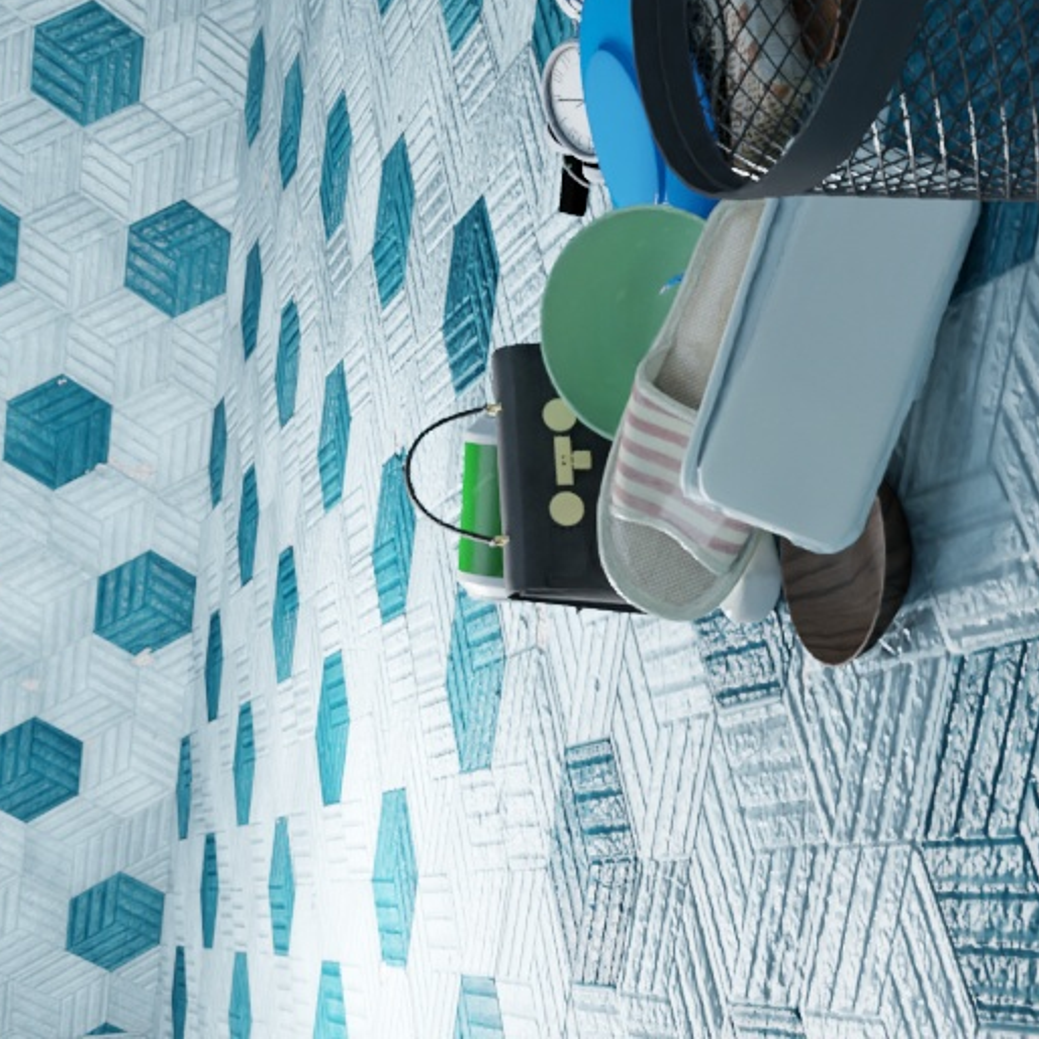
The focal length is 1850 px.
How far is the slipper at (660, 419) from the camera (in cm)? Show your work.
Edges: (729, 203), (743, 622)
Real size across the line of sight ≈ 24.3 cm
Size in the image = sqrt((743 - 729)^2 + (622 - 203)^2) = 419 px
Depth = focal length * real size / size in the image = 1850 * 24.3 / 419 = 107.3 cm
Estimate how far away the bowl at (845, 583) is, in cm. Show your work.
Edges: (789, 618), (913, 545)
Real size across the line of sight ≈ 7.7 cm
Size in the image = sqrt((913 - 789)^2 + (618 - 545)^2) = 144 px
Depth = focal length * real size / size in the image = 1850 * 7.7 / 144 = 98.9 cm
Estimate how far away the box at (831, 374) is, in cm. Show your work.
Edges: (918, 198), (807, 551)
Real size across the line of sight ≈ 19.5 cm
Size in the image = sqrt((918 - 807)^2 + (551 - 198)^2) = 370 px
Depth = focal length * real size / size in the image = 1850 * 19.5 / 370 = 97.5 cm
